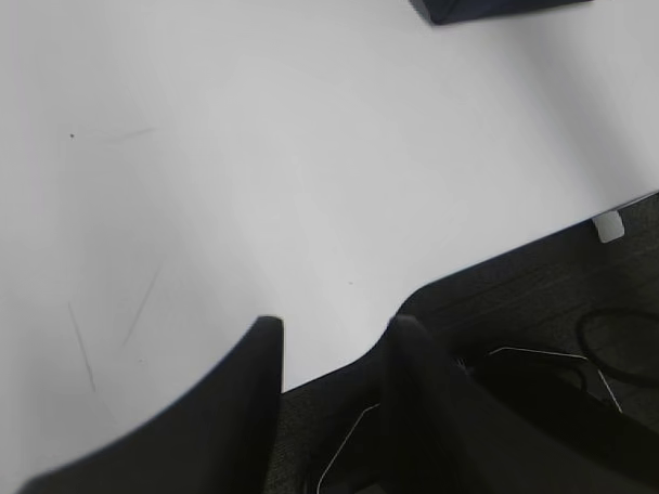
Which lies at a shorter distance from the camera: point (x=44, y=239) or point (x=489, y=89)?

point (x=44, y=239)

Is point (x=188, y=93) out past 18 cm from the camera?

yes

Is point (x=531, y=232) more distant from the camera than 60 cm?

no

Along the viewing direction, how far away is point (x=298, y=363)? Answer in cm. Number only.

29.8

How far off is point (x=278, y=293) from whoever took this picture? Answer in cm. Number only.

30.7

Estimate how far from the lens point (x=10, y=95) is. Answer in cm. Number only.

32.4

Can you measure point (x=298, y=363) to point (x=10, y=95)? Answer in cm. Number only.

23.8

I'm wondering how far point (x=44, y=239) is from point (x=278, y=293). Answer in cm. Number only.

13.5

